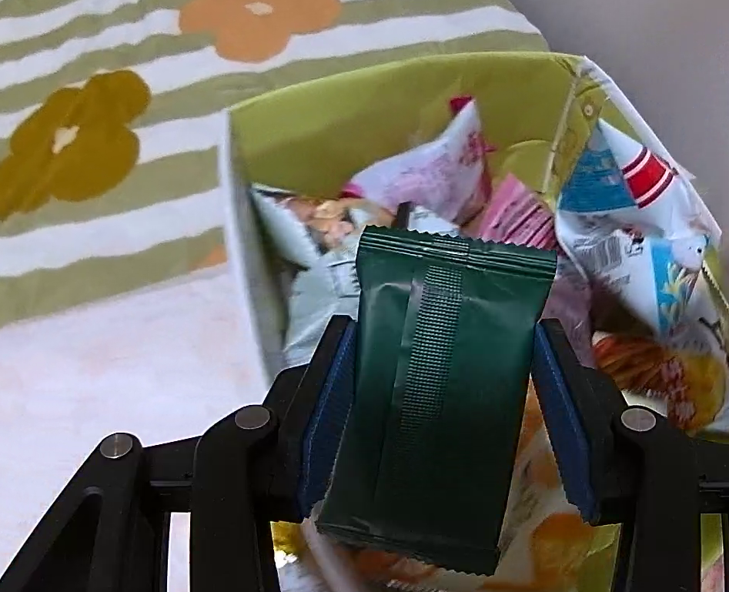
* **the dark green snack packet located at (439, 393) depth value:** 11.7 cm
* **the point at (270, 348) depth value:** 19.9 cm
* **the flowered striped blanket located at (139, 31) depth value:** 67.5 cm
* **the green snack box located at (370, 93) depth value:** 26.3 cm
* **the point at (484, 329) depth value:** 11.8 cm
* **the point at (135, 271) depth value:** 51.4 cm
